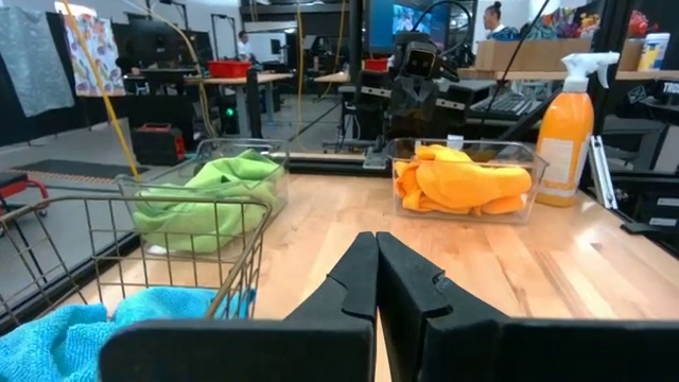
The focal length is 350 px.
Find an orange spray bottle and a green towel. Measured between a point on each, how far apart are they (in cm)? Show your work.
Orange spray bottle: pixel (567, 127), depth: about 57.0 cm
Green towel: pixel (218, 185), depth: about 50.7 cm
Difference across the image: about 56.8 cm
Depth difference = 57.0 - 50.7 = 6.3 cm
Straight-line distance = sqrt(difference across the image^2 + depth difference^2) = sqrt(56.8^2 + 6.3^2) = 57.1 cm
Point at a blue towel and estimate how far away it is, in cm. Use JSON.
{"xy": [50, 348], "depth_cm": 19.5}
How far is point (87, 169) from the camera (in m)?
3.79
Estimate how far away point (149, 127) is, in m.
3.96
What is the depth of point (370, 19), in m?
1.22
